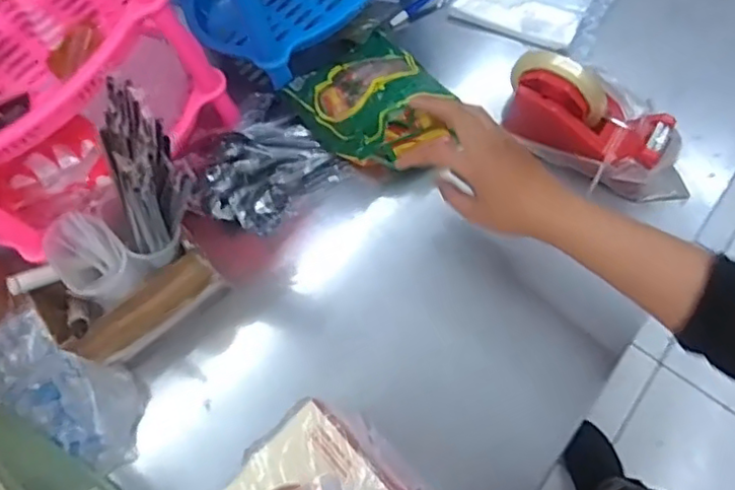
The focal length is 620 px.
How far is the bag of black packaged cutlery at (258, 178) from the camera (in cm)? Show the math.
Endpoints: (194, 170), (344, 170)
True size ≈ 16.0 cm
Size in the image = 344 - 194 = 150 px
Distance from the camera = focal length * true size / size in the image = 620 * 16.0 / 150 = 66.1 cm
